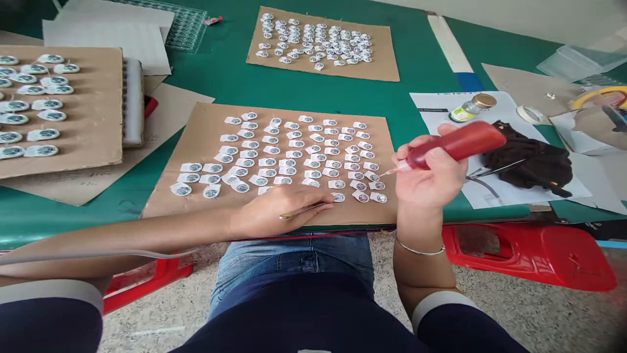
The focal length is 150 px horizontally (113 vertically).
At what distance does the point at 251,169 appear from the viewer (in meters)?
0.266

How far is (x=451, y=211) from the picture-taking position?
31.0 cm

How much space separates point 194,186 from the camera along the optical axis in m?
0.242

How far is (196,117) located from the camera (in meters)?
0.296

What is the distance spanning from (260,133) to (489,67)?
78.8 cm

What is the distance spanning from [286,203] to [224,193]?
152mm

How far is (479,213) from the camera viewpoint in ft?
1.031

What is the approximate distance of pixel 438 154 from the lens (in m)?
0.144

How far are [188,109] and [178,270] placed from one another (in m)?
0.987

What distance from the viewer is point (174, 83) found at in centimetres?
33.0

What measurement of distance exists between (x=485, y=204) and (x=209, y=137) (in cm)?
56.7

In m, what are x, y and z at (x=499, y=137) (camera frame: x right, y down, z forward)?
(0.153, -0.042, 0.130)

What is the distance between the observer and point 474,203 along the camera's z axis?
30.6 cm

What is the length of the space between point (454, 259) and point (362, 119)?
1185mm

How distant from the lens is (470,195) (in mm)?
317

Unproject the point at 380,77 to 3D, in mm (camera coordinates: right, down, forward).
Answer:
(170, -361, 426)

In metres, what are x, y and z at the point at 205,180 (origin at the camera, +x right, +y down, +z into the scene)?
(-0.185, 0.013, 0.246)
